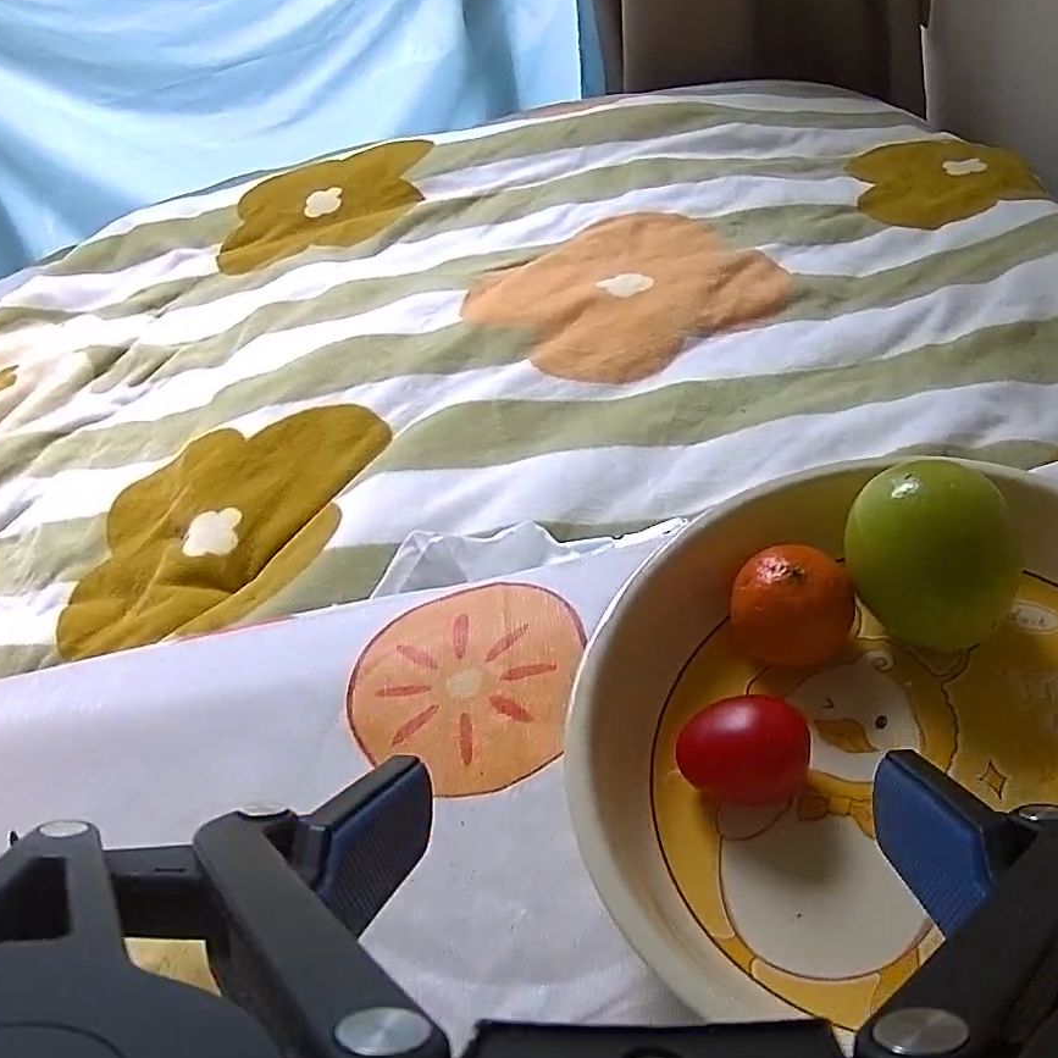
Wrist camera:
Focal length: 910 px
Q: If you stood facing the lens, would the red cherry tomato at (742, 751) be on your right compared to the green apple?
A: Yes.
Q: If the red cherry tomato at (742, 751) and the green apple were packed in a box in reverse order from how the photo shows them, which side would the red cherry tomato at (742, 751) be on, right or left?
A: Right.
